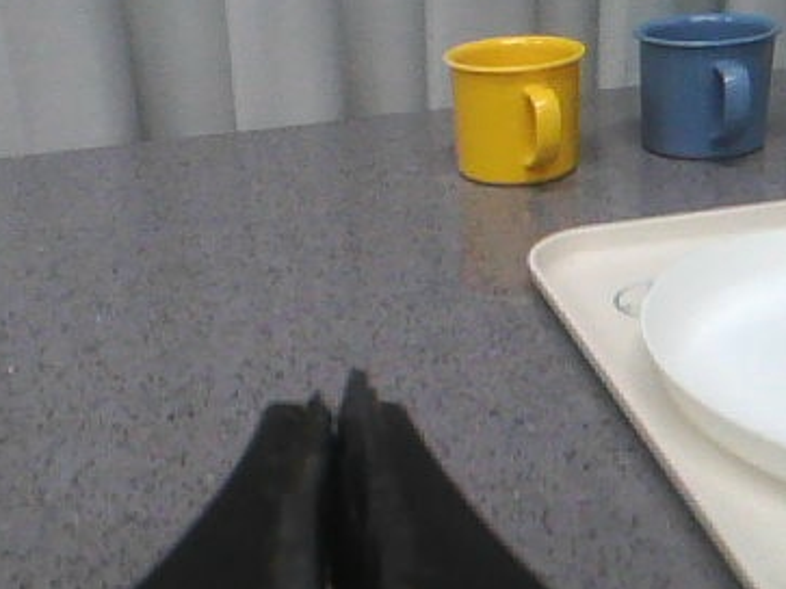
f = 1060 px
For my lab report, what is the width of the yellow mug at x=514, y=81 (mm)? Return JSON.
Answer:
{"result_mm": 67}
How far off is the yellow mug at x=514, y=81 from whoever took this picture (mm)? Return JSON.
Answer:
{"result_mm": 563}
